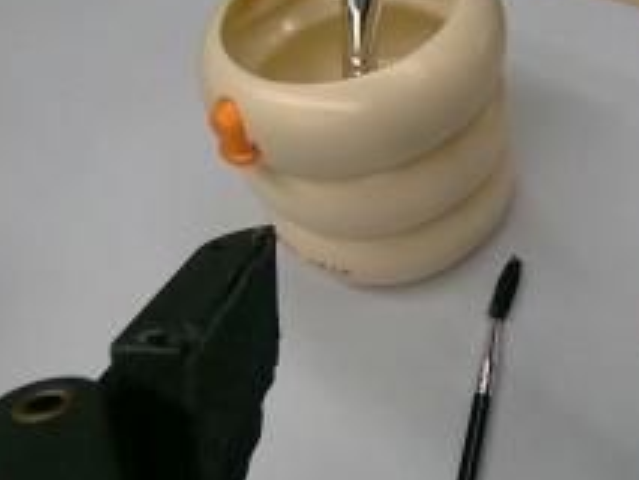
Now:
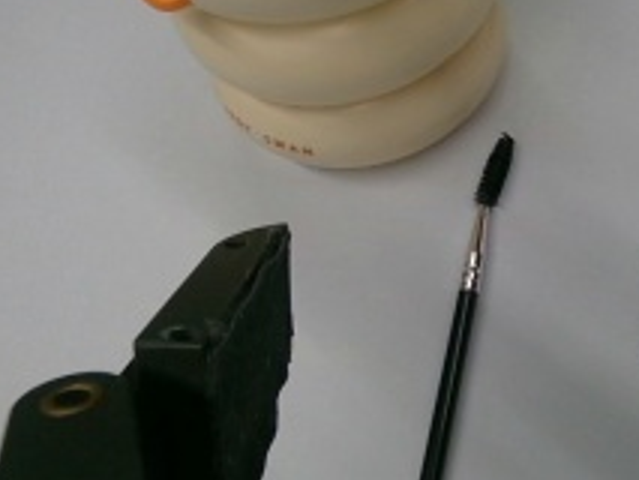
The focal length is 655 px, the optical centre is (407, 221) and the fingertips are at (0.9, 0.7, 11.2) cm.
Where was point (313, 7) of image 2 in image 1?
[357, 164]
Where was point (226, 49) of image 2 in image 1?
[284, 193]
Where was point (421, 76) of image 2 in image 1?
[442, 212]
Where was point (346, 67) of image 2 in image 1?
[380, 207]
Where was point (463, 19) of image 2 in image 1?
[477, 167]
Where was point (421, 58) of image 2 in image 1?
[442, 198]
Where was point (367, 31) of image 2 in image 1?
[399, 179]
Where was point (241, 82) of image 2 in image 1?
[293, 217]
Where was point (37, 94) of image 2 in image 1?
[108, 213]
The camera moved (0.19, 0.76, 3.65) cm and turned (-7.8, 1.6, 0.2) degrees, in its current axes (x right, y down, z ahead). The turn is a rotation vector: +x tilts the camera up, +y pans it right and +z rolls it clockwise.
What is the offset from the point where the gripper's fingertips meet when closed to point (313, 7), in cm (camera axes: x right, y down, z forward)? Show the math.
In image 1: (357, 164)
Lens distortion: small
Without the rotation = (357, 164) rotated by (7.8, -1.6, -0.2) degrees = (337, 72)
Parallax in y = 72 − 7 = 65 px
Pixels from centre = 72 − 221 = -149 px
Depth = (focal length × move down − pixels from centre × move ahead) ÷ parallax = (655 × 0.76 − (-149) × 3.65) ÷ 65 = (497.8 − (-543.85)) ÷ 65 = 1041.65 ÷ 65 = 16.0 cm
Right of the camera = (x − centre x) × depth ÷ focal length = (313 − 407) × 16.0 ÷ 655 = -2.3 cm
Down from the camera = (y − centre y) × depth ÷ focal length = (7 − 221) × 16.0 ÷ 655 = -5.2 cm
Offset = (right, down, depth) − fingertips = (-2.3, -5.2, 16.0) − (0.9, 0.7, 11.2) = (-3.2, -5.9, 4.8) cm
Between the fingers? no
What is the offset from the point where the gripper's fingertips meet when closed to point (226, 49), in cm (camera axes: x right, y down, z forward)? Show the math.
In image 1: (284, 193)
Lens distortion: small
Without the rotation = (284, 193) rotated by (7.8, -1.6, -0.2) degrees = (263, 103)
Parallax in y = 103 − 49 = 54 px
Pixels from centre = 103 − 221 = -118 px
Depth = (focal length × move down − pixels from centre × move ahead) ÷ parallax = (655 × 0.76 − (-118) × 3.65) ÷ 54 = (497.8 − (-430.7)) ÷ 54 = 928.5 ÷ 54 = 17.2 cm
Right of the camera = (x − centre x) × depth ÷ focal length = (226 − 407) × 17.2 ÷ 655 = -4.8 cm
Down from the camera = (y − centre y) × depth ÷ focal length = (49 − 221) × 17.2 ÷ 655 = -4.5 cm
Offset = (right, down, depth) − fingertips = (-4.8, -4.5, 17.2) − (0.9, 0.7, 11.2) = (-5.7, -5.2, 6.0) cm
Between the fingers? no
